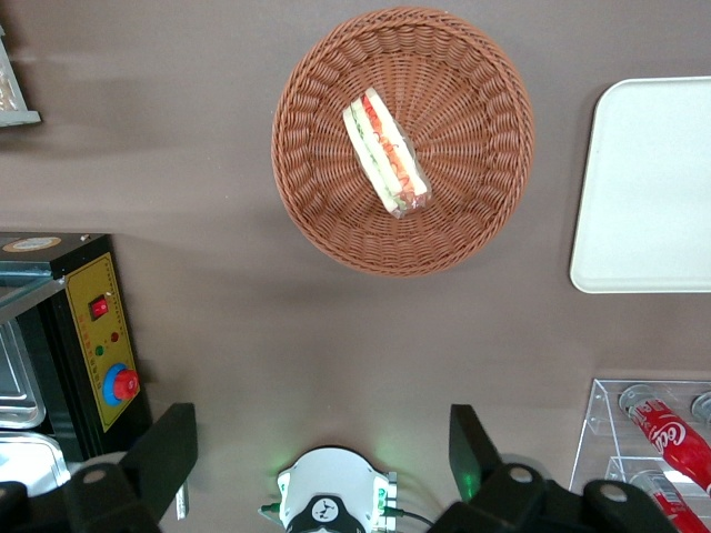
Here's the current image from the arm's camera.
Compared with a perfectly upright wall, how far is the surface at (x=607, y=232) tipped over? 90°
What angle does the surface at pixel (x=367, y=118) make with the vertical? 47°
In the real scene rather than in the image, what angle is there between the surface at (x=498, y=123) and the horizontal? 61°
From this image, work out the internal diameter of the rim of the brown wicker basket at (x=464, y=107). 0.273 m
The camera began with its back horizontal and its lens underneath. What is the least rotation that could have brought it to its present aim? 21°
